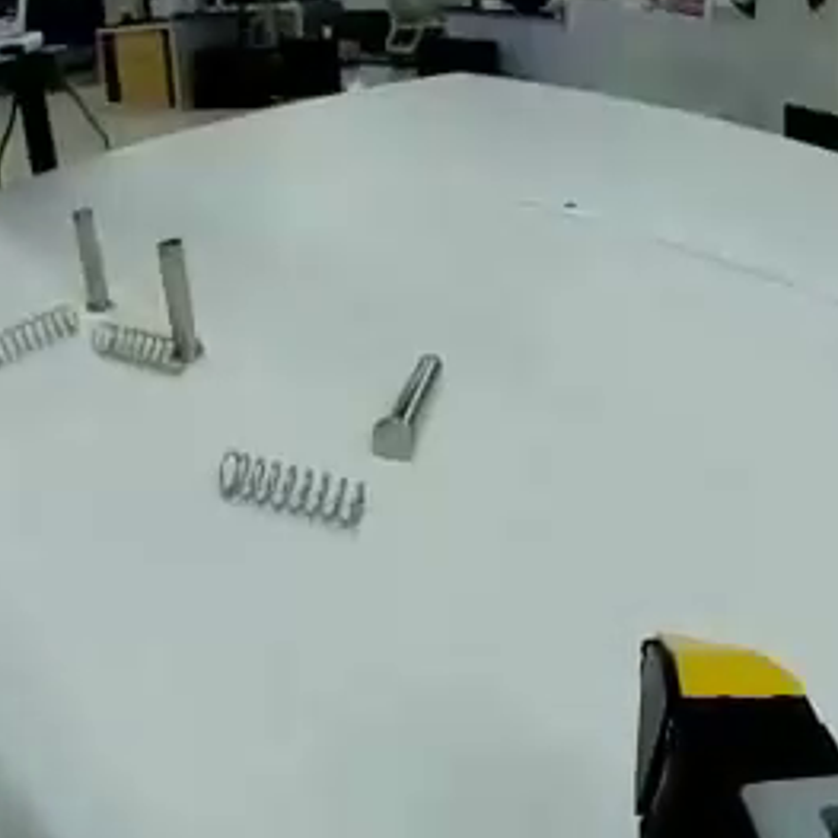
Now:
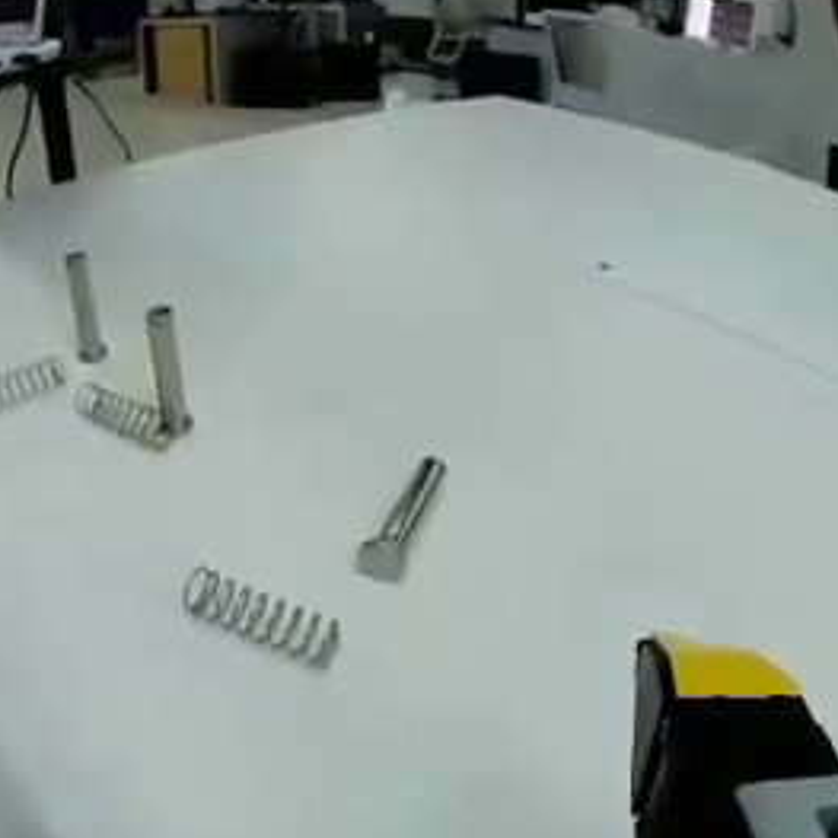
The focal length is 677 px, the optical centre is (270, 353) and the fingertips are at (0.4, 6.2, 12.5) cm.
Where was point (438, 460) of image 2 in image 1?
[435, 357]
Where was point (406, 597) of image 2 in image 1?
[418, 473]
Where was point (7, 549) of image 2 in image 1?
[39, 467]
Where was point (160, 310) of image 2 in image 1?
[170, 242]
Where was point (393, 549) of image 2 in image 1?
[405, 426]
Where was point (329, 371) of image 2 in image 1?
[326, 299]
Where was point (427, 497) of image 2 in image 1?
[429, 383]
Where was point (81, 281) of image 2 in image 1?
[88, 237]
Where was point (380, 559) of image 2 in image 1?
[394, 436]
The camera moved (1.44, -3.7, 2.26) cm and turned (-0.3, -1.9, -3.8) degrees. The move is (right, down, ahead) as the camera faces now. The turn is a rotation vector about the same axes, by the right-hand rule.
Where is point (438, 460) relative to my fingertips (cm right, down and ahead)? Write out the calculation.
Match in image 1: (435, 357)
Lens distortion: small
Without the rotation = (435, 357) rotated by (0.3, 1.9, 3.8) degrees = (458, 365)
Disparity in y = 365 − 460 = -95 px
Pixels from centre = 365 − 353 = 12 px
Depth = (focal length × move down − pixels from centre × move ahead) ÷ disparity = (677 × (-3.7) − 12 × 2.26) ÷ (-95) = (-2504.9 − 27.12) ÷ (-95) = -2532.02 ÷ (-95) = 26.7 cm
Right of the camera ≈ 6.8 cm
Down from the camera ≈ 4.3 cm
Offset = (right, down, depth) − fingertips = (6.8, 4.3, 26.7) − (0.4, 6.2, 12.5) = (6.4, -1.9, 14.2) cm
Between the fingers? no
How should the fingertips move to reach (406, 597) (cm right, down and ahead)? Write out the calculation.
Match in image 1: (418, 473)
Lens distortion: too large to triangulate
Estimated depth ≈ 21.7 cm
Right of the camera ≈ 4.6 cm
Down from the camera ≈ 8.3 cm
Offset = (right, down, depth) − fingertips = (4.6, 8.3, 21.7) − (0.4, 6.2, 12.5) = (4.2, 2.1, 9.2) cm
Between the fingers? no
